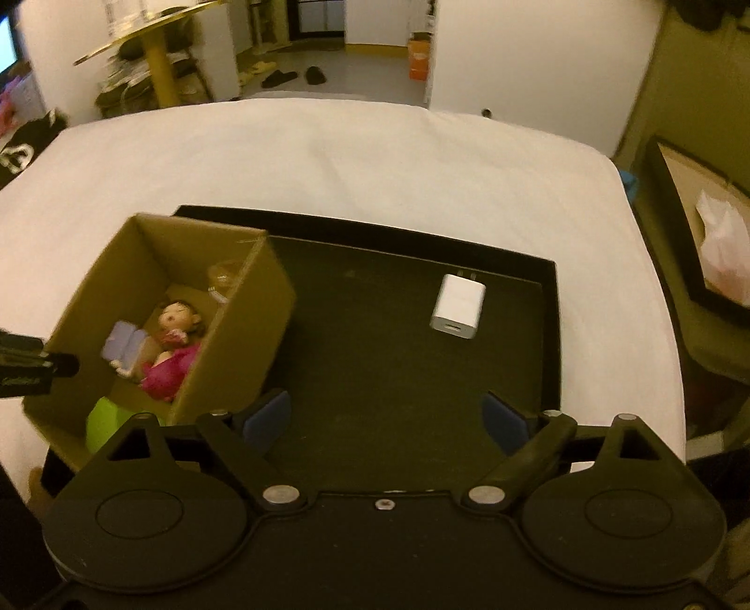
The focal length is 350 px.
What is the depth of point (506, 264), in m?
0.306
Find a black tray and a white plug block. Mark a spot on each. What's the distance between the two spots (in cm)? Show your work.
Black tray: at (386, 392), depth ≈ 25.9 cm
White plug block: at (457, 312), depth ≈ 27.4 cm
Difference in the image plane ≈ 8.2 cm
Depth difference = 27.4 - 25.9 = 1.5 cm
Straight-line distance = √(difference in the image plane² + depth difference²) = √(8.2² + 1.5²) = 8.3 cm
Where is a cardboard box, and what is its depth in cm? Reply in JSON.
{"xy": [157, 257], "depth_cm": 27.3}
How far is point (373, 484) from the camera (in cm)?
22.1
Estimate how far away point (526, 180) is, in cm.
42.3
